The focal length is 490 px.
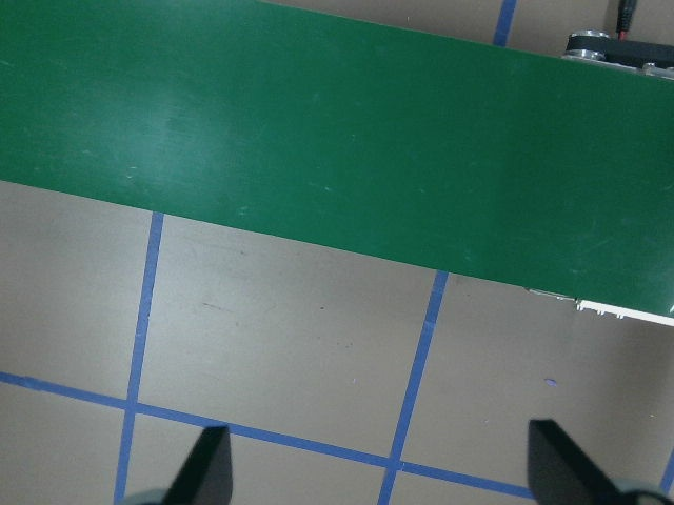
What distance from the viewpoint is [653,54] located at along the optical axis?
0.318 meters

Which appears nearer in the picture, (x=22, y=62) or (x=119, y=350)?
(x=22, y=62)

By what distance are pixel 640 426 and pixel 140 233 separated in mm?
461

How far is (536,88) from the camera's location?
1.019 feet

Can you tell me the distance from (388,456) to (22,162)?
0.374 m

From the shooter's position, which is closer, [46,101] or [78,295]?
[46,101]

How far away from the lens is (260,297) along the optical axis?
1.372ft

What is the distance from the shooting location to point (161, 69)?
0.323 meters

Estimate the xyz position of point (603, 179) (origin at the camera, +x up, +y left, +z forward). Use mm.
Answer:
(48, -172, 319)

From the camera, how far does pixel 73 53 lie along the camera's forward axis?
32.4cm

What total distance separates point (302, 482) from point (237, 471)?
0.201 ft

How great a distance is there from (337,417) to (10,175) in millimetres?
318

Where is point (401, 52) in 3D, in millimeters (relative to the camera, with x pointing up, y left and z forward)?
(128, -39, 311)

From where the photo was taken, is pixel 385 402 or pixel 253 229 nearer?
pixel 253 229

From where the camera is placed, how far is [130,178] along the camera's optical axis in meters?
0.334

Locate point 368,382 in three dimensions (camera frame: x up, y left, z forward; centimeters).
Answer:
(-11.4, -2.3, 42.6)

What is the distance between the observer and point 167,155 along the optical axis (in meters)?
0.331

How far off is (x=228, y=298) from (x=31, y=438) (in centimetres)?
24.0

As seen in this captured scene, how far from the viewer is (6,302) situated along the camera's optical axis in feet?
1.420

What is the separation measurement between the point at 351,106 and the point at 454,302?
18.7 cm

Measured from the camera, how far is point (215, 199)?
33.4 centimetres
